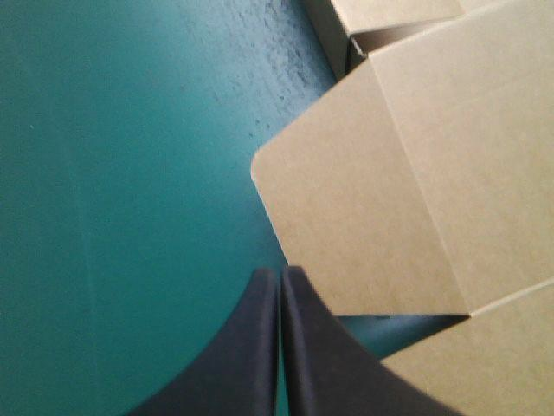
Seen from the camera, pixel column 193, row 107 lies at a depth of 0.384 m.
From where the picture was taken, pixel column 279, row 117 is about 0.372 m away.
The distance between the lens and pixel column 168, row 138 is 0.381 m.
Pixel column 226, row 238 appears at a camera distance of 0.354 m.
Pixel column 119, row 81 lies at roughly 0.400 m from the camera.
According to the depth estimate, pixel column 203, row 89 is 0.388 m from the camera.
